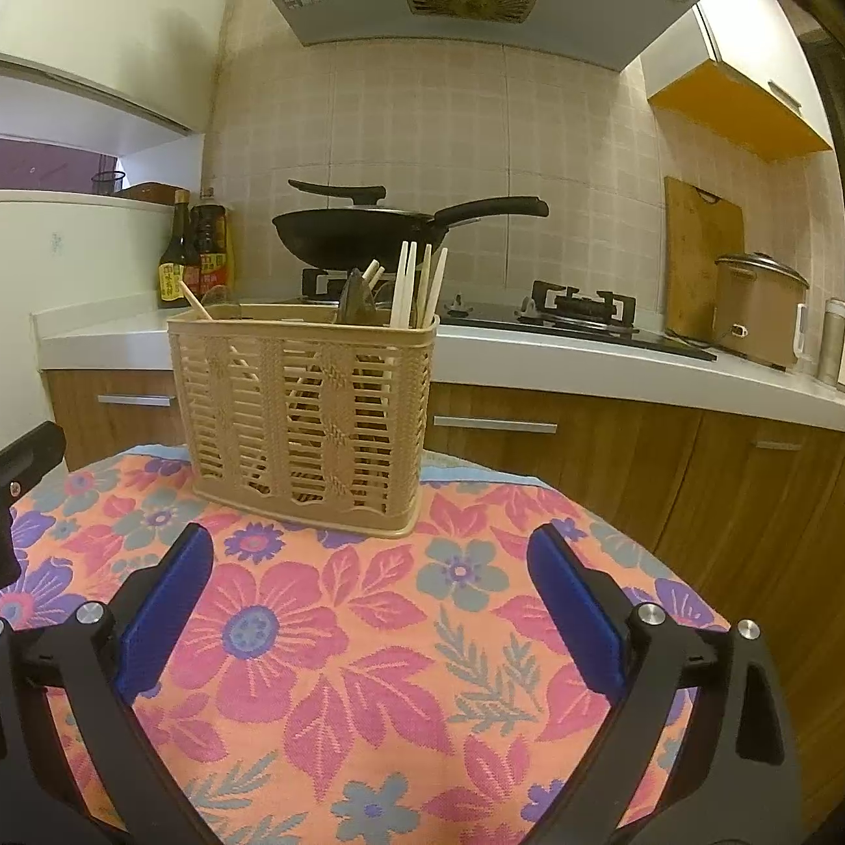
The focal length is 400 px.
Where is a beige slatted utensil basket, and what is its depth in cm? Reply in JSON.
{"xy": [304, 415], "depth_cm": 24.8}
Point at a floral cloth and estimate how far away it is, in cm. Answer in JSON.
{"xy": [348, 688], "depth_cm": 16.0}
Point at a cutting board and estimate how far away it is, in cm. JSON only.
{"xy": [691, 280], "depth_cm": 77.8}
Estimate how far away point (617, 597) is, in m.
0.070
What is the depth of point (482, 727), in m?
0.138
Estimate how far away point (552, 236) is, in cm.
85.2
